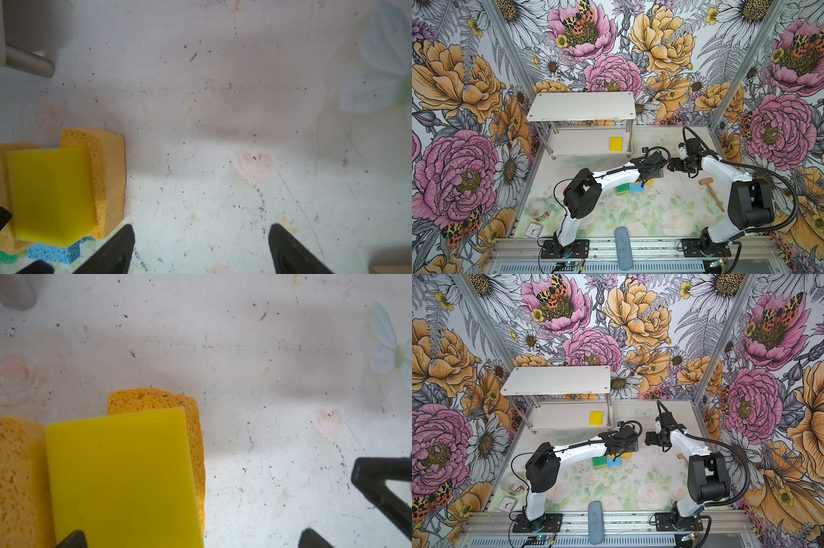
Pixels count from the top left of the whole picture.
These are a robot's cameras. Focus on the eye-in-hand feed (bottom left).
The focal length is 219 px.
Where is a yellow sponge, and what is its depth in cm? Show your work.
Location: (127, 495)
Edges: (53, 521), (196, 497)
Size in the image = √((196 − 53)² + (521 − 497)²) = 145 px
Real size ≈ 7.0 cm
Distance from the camera = focal length × real size ÷ size in the image = 219 × 7.0 ÷ 145 = 10.6 cm
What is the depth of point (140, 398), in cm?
14.9
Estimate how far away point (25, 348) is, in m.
0.16
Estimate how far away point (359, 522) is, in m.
0.23
